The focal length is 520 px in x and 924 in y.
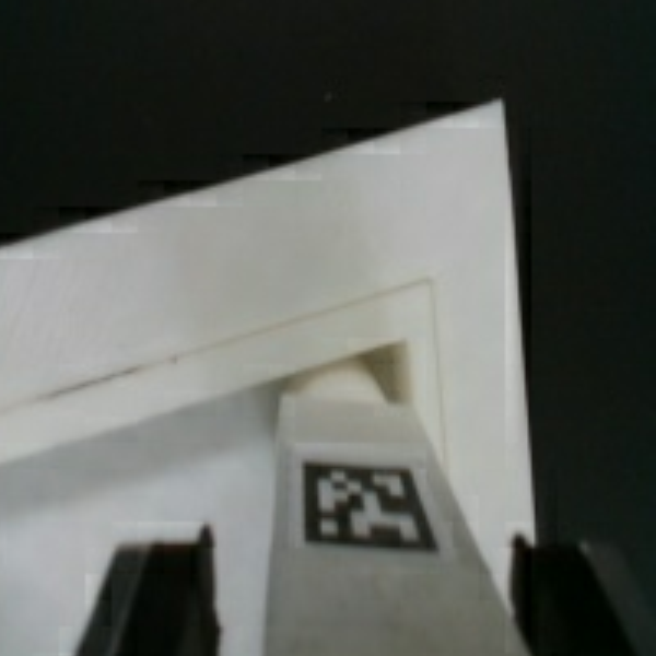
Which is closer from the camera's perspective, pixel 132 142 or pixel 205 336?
pixel 205 336

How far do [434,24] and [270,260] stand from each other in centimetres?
6.5

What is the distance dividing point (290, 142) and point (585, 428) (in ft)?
0.339

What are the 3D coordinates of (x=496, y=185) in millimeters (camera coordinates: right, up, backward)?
(41, 20, -126)

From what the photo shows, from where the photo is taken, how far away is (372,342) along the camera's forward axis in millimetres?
127

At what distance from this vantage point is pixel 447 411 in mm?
130

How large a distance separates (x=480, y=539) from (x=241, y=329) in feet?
0.222

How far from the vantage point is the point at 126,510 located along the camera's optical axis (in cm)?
15.2

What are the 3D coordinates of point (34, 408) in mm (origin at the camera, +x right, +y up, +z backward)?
(-68, -10, -121)

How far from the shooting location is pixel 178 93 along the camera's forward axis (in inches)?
5.68

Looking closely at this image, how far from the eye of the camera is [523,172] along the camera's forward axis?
0.505ft

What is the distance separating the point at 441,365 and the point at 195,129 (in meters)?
0.077

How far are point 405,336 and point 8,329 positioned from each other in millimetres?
93

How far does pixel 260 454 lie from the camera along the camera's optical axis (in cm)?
15.3

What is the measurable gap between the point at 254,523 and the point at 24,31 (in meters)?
0.100

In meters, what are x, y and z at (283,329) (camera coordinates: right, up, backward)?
(-0.011, 0.000, -0.125)

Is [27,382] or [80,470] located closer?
[27,382]

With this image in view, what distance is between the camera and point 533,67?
0.152 meters

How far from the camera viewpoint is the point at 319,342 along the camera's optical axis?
126 mm

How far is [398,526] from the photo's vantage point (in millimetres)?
78
